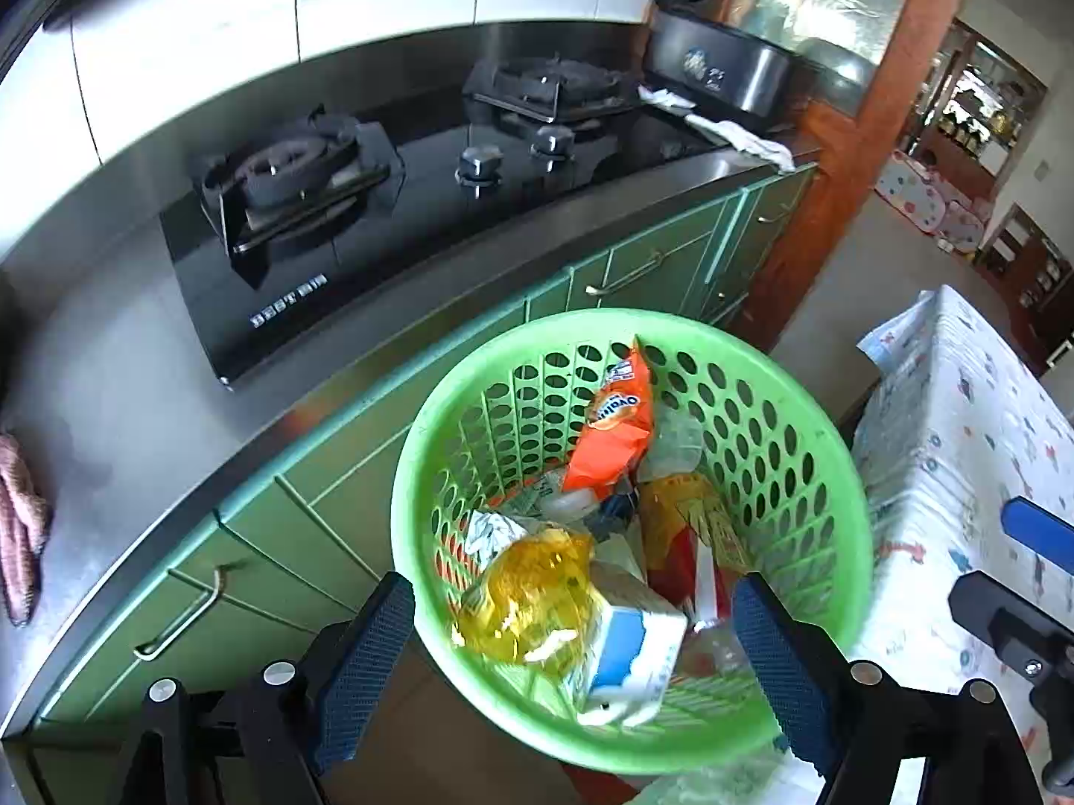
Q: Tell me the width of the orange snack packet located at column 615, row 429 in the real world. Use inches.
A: About 1.6 in, judging by the image.
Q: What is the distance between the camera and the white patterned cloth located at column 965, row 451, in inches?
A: That's 12.0 in.
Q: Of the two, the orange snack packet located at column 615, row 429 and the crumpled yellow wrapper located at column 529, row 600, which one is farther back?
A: The orange snack packet, I'd say.
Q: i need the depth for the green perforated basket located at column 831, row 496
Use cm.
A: 25.8 cm from the camera.
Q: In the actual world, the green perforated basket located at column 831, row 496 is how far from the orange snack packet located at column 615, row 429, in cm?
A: The distance is about 14.6 cm.
